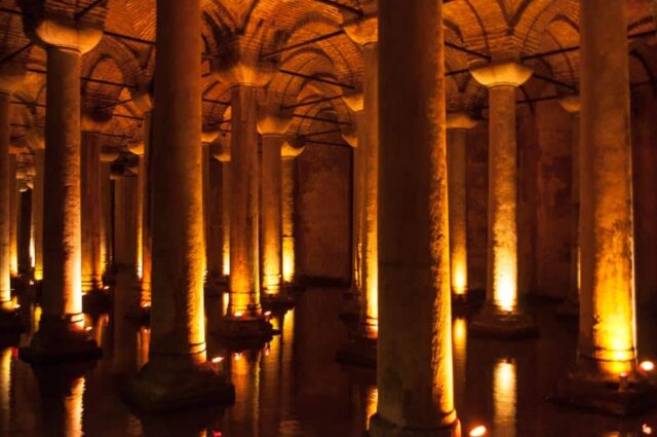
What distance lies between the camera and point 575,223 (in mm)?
15414

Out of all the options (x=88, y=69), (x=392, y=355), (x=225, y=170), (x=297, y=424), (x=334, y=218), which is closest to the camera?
(x=392, y=355)

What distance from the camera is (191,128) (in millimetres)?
7137

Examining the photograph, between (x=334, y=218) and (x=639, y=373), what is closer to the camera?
(x=639, y=373)

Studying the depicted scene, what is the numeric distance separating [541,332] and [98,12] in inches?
403

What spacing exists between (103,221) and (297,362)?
1860 cm

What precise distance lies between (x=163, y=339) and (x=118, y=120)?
60.8ft

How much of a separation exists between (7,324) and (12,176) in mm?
10197

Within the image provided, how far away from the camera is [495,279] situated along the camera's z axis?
12.3 meters

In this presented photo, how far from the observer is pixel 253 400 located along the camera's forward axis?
24.5 ft

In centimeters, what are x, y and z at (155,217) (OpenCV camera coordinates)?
(-197, -1, 712)

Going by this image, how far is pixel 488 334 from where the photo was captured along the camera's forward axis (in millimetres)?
12141

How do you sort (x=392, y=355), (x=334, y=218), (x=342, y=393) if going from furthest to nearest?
(x=334, y=218) > (x=342, y=393) > (x=392, y=355)

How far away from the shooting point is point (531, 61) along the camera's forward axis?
54.4 ft

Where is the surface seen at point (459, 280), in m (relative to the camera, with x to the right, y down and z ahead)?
(3.36, 1.58, 16.11)

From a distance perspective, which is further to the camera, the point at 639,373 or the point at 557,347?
the point at 557,347

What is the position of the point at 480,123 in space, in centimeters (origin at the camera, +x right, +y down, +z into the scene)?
(493, -305, 2027)

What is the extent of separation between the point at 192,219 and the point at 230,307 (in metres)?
5.13

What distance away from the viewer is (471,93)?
16.6m

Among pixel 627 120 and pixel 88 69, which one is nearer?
pixel 627 120

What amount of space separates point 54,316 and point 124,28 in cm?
715

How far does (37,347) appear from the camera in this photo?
9664 mm

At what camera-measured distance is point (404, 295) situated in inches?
182
